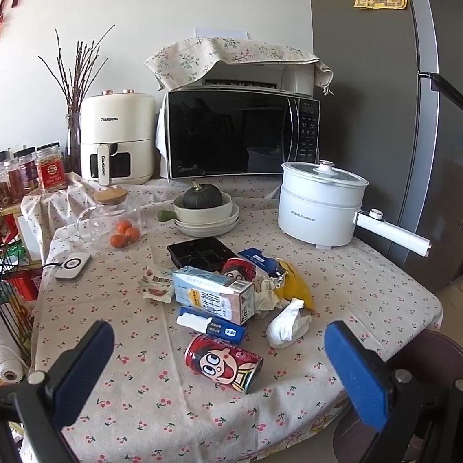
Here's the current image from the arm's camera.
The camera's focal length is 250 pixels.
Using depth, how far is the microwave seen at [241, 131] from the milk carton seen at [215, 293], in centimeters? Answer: ~49.2 centimeters
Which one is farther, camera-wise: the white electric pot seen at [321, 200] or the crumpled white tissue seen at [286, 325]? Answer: Looks like the white electric pot.
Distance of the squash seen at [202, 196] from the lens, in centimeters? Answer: Its depth is about 59.5 centimeters.
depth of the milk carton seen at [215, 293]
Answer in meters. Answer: 0.310 meters from the camera.
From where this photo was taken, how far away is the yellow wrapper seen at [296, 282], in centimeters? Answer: Approximately 39.3 centimeters.
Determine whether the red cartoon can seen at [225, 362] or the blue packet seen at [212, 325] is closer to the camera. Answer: Should be the red cartoon can.
